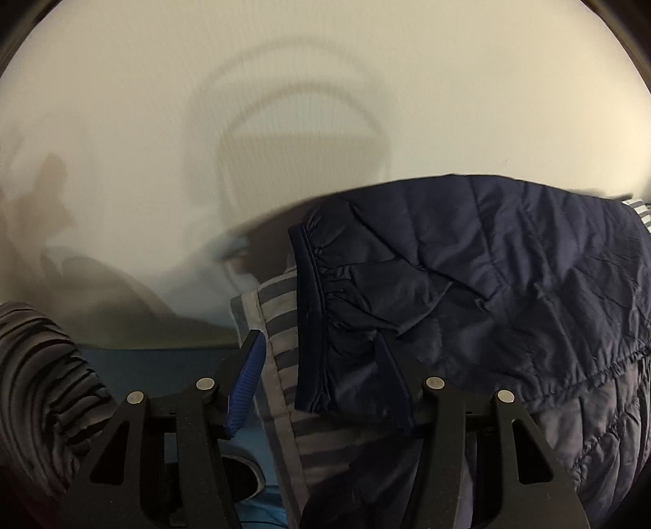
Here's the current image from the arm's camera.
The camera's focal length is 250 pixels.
Q: Depth reading at point 338,426?
A: 5.5 in
Q: Depth estimate for point 511,279, please.
A: 6.3 in
Q: Estimate the distance between the camera and point 503,296.
A: 6.2 in
Q: What depth does the camera see point 213,399 at?
A: 2.6 in
Q: nearer the camera? point 186,145 or point 144,432
A: point 144,432
Q: What's the camera depth reading for point 453,357?
A: 5.9 in
Q: Calculate the distance from point 511,279 to point 213,399.
A: 8.2 in
